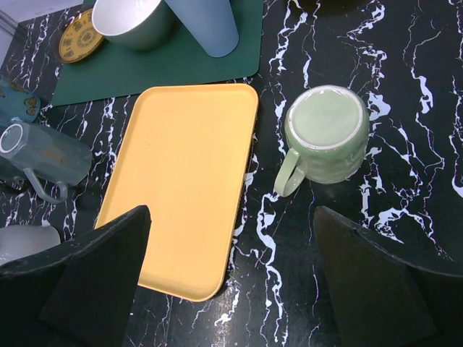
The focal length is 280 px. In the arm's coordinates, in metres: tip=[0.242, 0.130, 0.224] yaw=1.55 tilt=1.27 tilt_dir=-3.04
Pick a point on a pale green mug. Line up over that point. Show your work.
Pale green mug: at (327, 134)
Going straight down, the gripper lands at: (297, 254)
Error right in the picture ≈ 0.052 m
Error up in the picture ≈ 0.100 m
Picture right, in the arm's axes = (cos(yaw), sin(yaw)) = (cos(1.55), sin(1.55)) = (0.021, 1.000)
Picture up, in the arm's axes = (-sin(yaw), cos(yaw)) = (-1.000, 0.021)
Move = error right × picture right + error up × picture up = 0.052 × (0.021, 1.000) + 0.100 × (-1.000, 0.021) = (-0.099, 0.054) m
Target = tip + move = (0.242, 0.130) + (-0.099, 0.054) = (0.143, 0.184) m
Length of the move = √((-0.099)² + 0.054²) = 0.113 m
Already lined up (within 0.02 m)? 0.113 ≥ 0.02, so no
